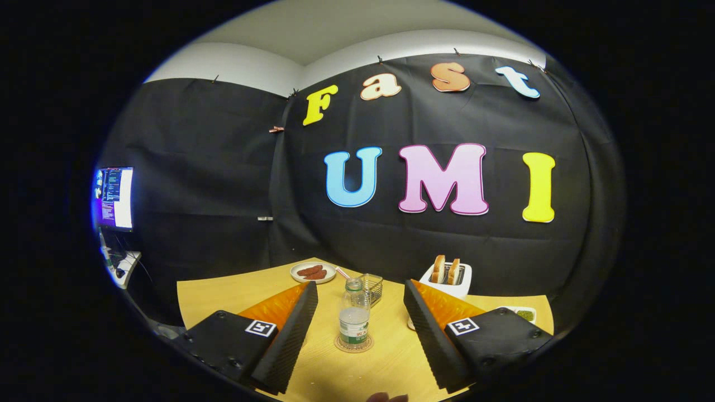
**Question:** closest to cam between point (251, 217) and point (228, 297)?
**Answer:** Point (228, 297).

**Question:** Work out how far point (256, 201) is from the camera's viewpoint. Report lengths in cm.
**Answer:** 110.3 cm.

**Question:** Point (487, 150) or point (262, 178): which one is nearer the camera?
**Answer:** Point (487, 150).

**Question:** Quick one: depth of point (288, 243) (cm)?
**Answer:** 111.8 cm.

